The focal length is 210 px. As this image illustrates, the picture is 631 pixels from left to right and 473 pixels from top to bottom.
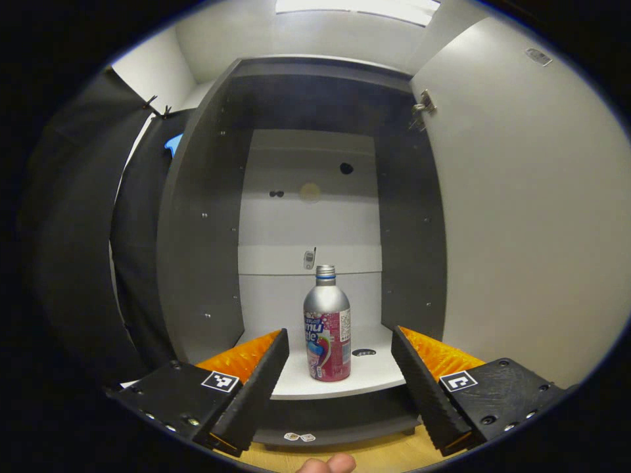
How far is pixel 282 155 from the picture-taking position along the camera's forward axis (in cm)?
50.2

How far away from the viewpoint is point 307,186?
49.7cm

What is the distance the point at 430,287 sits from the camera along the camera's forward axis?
27.9cm

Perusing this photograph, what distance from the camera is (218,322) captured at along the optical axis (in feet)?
0.940

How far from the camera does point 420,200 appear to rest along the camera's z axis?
31.2cm

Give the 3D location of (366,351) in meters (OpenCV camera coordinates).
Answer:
(0.086, 0.244, 0.328)

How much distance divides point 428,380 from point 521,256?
0.539 feet

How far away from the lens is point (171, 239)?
0.184 meters

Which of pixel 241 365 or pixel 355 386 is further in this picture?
pixel 355 386

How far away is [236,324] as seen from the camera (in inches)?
14.93

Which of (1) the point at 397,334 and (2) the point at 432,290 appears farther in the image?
(2) the point at 432,290

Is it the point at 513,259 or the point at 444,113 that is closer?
the point at 513,259

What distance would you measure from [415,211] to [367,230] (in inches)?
6.88

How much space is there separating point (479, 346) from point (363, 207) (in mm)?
422

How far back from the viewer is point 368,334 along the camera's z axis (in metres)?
0.419

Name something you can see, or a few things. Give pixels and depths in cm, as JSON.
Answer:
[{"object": "cabinet shelf", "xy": [380, 377], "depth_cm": 22.8}, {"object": "bottle", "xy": [327, 326], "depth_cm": 22.7}]

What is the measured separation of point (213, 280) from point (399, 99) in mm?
494

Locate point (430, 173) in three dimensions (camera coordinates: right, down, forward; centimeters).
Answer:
(17.4, -11.3, 27.6)
